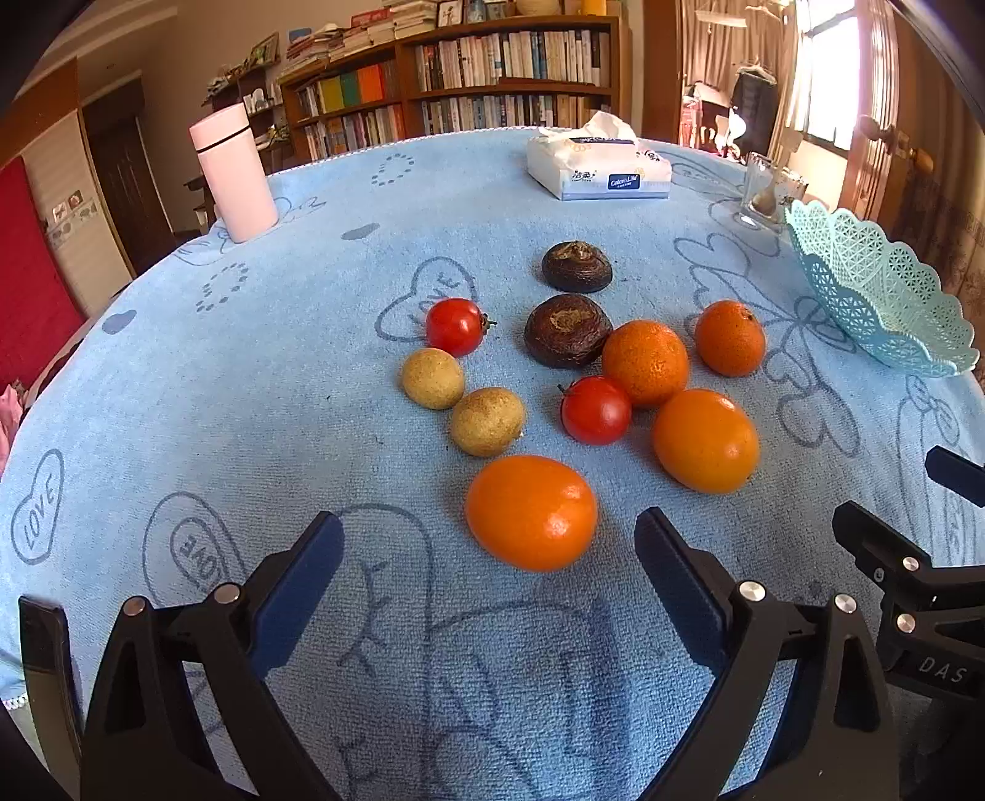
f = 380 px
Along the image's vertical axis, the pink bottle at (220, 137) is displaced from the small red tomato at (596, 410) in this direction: up.
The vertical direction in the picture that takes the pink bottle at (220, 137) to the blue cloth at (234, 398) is down.
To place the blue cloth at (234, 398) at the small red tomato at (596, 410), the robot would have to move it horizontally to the right in the image.
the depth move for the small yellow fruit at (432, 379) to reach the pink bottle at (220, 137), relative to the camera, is farther
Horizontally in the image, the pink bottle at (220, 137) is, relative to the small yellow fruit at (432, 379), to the left.
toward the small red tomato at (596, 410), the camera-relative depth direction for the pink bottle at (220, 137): closer
